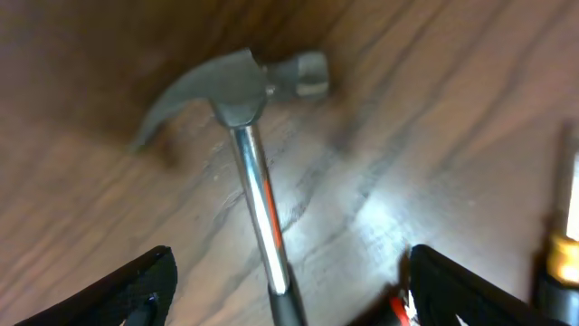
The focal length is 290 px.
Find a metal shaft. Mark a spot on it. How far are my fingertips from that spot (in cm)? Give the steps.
Where the fingertips would meet: pixel (286, 269), depth ≈ 9.5 cm
Metal shaft: pixel (248, 149), depth ≈ 10.8 cm
Forward = object depth − fingertip depth = 10.8 − 9.5 = 1.3 cm
Right of the fingertips ≈ -1.4 cm
Down from the fingertips ≈ -3.9 cm
Total distance = √(forward² + right² + down²) = √(1.3² + (-1.4)² + (-3.9)²) = 4.3 cm
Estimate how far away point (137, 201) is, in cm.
11.9
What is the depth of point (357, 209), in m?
0.126
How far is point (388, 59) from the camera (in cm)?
10.1
